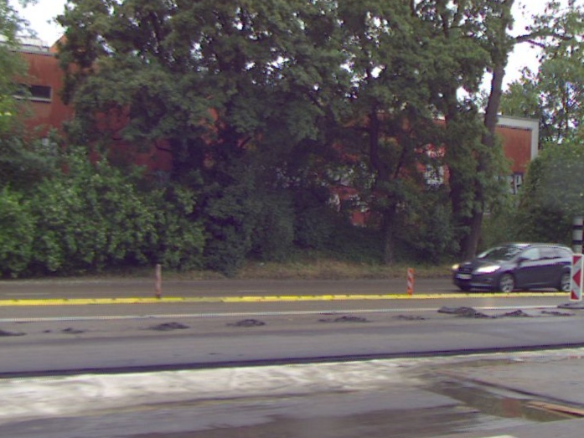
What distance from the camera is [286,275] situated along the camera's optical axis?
1031 inches

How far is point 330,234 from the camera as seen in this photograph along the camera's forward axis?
102ft

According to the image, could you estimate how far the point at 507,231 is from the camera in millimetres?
36325

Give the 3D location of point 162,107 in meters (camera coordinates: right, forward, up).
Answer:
(-3.76, 23.92, 3.10)

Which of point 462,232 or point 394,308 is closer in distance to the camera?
point 394,308

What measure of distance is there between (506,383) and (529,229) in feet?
93.8

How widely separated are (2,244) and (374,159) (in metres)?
14.0

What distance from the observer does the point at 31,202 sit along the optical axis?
22699 millimetres

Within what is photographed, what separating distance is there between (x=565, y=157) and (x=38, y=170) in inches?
886

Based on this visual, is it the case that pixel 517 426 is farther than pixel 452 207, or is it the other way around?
pixel 517 426

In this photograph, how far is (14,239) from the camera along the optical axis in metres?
22.3

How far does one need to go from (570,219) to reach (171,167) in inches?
706

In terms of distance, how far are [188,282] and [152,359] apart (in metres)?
12.6

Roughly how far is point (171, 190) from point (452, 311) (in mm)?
12108

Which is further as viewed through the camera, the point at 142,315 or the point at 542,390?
the point at 142,315

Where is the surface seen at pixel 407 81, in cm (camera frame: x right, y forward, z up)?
(368, 2697, 424)

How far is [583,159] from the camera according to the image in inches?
1432

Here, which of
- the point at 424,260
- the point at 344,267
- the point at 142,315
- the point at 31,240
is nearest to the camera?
the point at 142,315

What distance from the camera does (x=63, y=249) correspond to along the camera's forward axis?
2347cm

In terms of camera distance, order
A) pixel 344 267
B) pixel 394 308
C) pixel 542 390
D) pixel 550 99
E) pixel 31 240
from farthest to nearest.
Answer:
pixel 550 99, pixel 344 267, pixel 31 240, pixel 394 308, pixel 542 390

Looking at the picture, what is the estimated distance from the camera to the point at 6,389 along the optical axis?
296 inches

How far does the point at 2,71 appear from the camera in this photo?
24.4 m

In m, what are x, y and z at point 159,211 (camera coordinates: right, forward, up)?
(-3.97, 24.49, 0.22)
